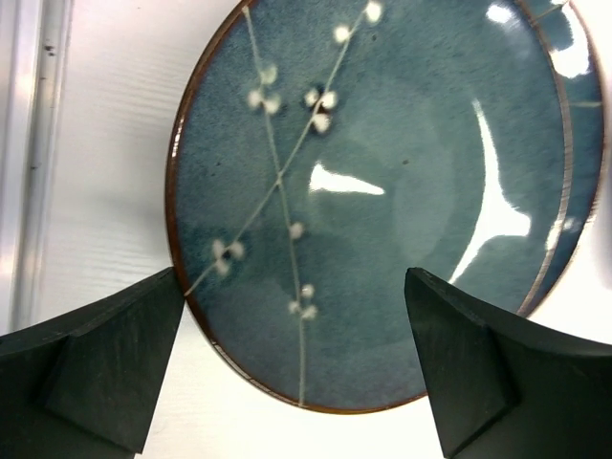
Is the teal plate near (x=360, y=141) still farther away than 5in along the line the tool tip is pointing?
1: Yes
2: No
Answer: 2
In this picture, the teal plate is left of the gripper or right?
1: right
2: left
Answer: 1
